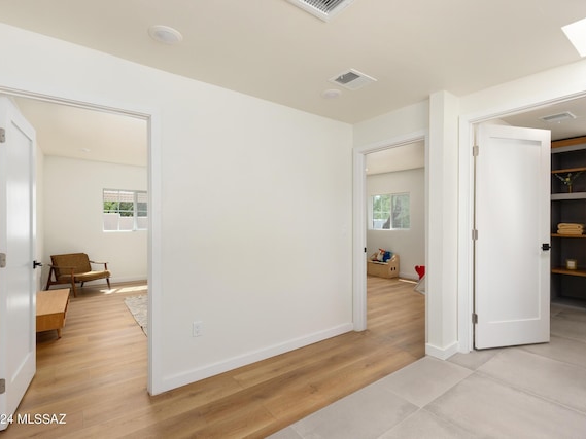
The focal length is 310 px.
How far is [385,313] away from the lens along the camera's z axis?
4274mm

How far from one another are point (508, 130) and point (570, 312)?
2.97 meters

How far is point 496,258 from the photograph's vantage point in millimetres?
2956

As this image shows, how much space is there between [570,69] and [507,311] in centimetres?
219

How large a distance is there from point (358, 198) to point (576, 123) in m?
2.89

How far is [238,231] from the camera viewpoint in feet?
9.15

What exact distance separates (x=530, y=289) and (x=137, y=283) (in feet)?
22.2

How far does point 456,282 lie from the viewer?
289 cm

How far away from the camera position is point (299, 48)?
206cm

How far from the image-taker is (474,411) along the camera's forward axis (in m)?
2.00

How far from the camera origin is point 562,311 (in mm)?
4128

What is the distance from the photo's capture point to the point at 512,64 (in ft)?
7.34

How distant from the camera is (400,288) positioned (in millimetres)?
5785

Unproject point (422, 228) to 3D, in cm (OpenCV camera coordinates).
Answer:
(289, 21, 669)

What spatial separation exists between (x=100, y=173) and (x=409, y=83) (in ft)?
20.4

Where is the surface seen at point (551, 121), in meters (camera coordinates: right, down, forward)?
(3.14, -1.19, 3.58)

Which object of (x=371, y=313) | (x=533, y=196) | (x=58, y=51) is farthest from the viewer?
(x=371, y=313)

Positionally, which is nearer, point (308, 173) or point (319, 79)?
point (319, 79)

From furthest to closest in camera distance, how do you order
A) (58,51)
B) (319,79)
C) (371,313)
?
(371,313)
(319,79)
(58,51)

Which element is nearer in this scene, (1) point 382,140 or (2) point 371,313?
(1) point 382,140

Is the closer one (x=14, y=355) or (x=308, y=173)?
(x=14, y=355)

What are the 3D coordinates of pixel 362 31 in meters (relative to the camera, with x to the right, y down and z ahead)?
(0.43, -1.16, 1.86)

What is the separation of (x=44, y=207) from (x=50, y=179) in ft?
1.74
